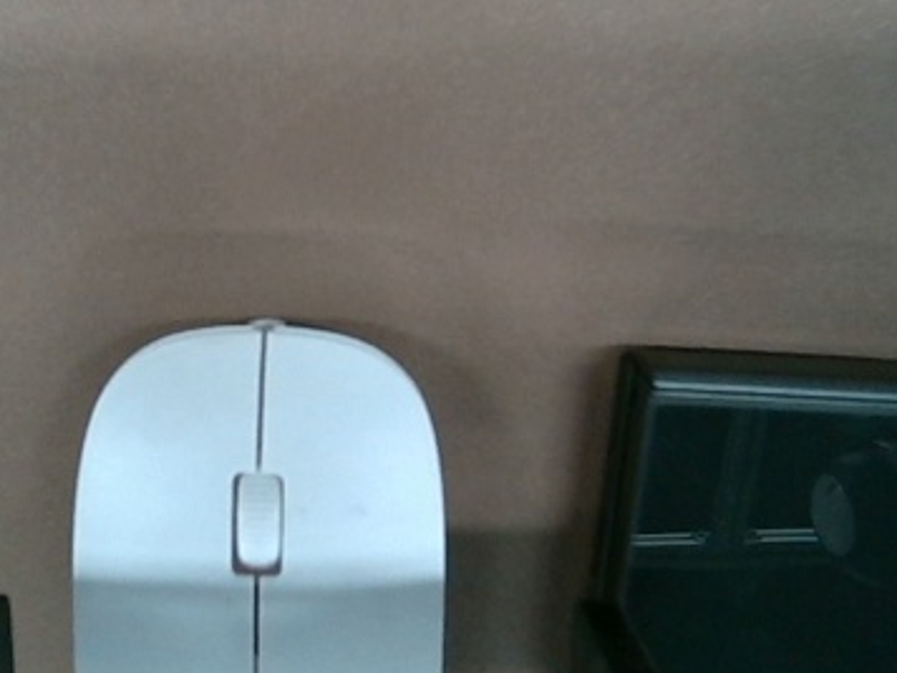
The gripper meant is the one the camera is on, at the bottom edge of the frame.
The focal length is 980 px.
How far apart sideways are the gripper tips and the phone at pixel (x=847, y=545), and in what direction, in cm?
right: 8.8
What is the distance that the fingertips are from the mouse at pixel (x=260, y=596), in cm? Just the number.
3.0
